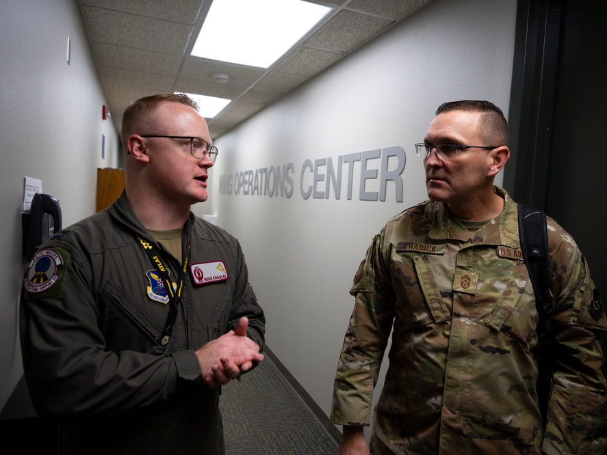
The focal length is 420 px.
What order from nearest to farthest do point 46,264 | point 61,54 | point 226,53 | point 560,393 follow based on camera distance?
point 46,264
point 560,393
point 61,54
point 226,53

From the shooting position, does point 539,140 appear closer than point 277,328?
Yes

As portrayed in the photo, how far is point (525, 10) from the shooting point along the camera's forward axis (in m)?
1.56

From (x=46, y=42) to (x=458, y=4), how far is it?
1.71m

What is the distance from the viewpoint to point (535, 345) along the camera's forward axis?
1203mm

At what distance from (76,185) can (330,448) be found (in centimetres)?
222

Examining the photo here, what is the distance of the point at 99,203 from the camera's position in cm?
379

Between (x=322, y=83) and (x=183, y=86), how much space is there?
1451 mm

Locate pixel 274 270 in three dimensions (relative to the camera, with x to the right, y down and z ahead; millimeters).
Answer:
(-273, 409, 4014)

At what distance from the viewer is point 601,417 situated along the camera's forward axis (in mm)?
1137

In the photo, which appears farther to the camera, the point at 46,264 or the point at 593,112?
the point at 593,112

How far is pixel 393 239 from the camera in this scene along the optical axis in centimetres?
136

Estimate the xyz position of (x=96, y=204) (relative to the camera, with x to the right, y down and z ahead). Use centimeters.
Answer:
(-184, -20, 378)

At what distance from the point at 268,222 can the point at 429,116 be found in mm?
2452

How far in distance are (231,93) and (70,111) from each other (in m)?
2.00

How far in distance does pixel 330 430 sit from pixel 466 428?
173 centimetres

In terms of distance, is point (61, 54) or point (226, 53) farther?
point (226, 53)

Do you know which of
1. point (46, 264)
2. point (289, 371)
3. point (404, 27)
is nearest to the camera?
point (46, 264)

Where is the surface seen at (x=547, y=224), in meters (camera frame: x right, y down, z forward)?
(0.71, -0.01, 1.23)

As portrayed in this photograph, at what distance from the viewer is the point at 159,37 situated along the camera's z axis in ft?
8.72

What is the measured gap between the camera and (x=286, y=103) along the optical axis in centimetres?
391

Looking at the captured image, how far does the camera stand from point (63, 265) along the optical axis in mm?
967

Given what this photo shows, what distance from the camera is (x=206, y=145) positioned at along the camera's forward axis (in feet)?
4.03
